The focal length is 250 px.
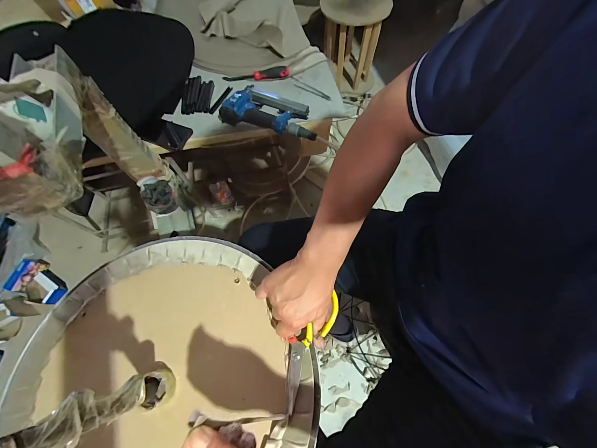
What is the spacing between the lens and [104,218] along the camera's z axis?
111.7 cm

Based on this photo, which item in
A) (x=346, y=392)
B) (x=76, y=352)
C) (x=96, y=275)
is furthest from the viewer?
(x=346, y=392)

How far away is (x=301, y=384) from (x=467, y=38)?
46.8 centimetres

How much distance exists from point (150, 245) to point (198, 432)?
0.362 meters

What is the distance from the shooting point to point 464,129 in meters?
0.273

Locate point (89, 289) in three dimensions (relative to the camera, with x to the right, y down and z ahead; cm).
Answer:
(-37.4, 11.7, 45.4)

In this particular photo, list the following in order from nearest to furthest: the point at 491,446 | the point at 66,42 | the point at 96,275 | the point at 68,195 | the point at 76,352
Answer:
the point at 68,195 → the point at 491,446 → the point at 76,352 → the point at 96,275 → the point at 66,42

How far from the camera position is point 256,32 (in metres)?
0.820

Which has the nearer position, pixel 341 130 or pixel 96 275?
pixel 96 275

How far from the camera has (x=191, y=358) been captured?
1.278ft

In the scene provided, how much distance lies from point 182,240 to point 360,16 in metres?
1.120

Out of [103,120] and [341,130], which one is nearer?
[103,120]

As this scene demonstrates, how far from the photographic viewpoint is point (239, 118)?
66.3cm

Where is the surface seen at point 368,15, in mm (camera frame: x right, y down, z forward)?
(282, -835, 1013)

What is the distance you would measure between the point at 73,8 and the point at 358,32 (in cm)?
120.7

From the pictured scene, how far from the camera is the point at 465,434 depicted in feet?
1.139

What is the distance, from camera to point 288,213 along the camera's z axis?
3.765 feet

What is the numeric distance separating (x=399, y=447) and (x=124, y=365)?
1.425ft

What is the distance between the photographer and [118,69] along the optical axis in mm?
978

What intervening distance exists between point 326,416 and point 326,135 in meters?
0.877

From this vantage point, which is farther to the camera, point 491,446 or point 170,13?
point 170,13

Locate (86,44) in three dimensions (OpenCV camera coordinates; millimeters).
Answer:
(-796, -673, 951)

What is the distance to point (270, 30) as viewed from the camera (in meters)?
0.788
